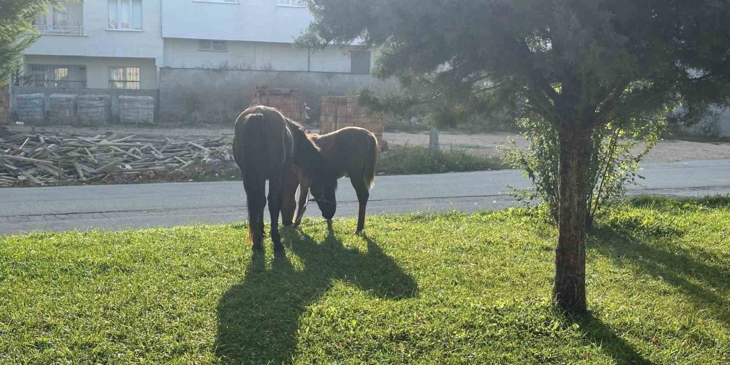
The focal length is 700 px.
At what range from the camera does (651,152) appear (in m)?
23.3

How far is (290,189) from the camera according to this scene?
350 inches

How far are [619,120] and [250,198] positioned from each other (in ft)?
12.7

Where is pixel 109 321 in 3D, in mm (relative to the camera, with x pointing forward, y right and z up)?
(5160, -1877, -1019)

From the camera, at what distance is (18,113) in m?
26.8

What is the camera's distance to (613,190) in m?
9.55

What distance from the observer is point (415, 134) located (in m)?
27.1

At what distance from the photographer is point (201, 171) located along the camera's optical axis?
16.9 m

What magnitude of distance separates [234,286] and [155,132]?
19.7m

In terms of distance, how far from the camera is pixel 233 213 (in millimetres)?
11203

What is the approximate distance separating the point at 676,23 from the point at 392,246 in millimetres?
4367

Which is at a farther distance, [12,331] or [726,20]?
[12,331]

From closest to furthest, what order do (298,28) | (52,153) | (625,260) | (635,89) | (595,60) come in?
1. (595,60)
2. (635,89)
3. (625,260)
4. (52,153)
5. (298,28)

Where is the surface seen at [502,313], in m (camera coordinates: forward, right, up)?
(5.61, 1.09, -1.05)

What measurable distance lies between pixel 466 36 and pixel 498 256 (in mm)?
3684

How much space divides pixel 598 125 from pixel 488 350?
6.15 feet

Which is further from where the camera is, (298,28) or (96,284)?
(298,28)

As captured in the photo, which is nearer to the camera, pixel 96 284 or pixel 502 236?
pixel 96 284

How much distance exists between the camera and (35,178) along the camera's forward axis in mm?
15734

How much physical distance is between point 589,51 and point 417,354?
7.65 ft

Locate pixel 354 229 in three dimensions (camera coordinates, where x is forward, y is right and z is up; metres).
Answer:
(9.09, -0.14, -0.61)

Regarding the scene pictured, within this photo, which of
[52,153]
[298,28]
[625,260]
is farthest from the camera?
[298,28]

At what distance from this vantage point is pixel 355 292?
6.15m
